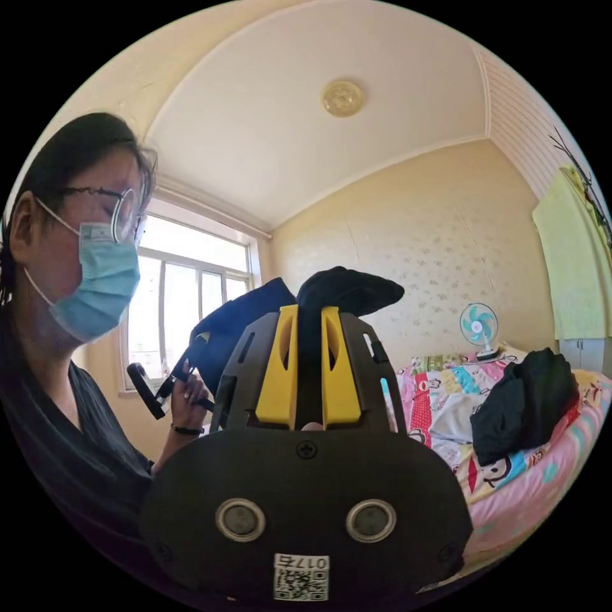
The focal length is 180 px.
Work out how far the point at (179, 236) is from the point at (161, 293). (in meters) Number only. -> 0.861
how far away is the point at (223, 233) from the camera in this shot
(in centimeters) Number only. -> 241.0
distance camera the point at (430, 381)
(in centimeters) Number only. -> 119.9
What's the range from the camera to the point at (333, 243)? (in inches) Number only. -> 92.0
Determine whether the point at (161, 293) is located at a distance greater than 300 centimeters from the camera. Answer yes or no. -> No.
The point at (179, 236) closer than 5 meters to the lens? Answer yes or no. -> Yes.
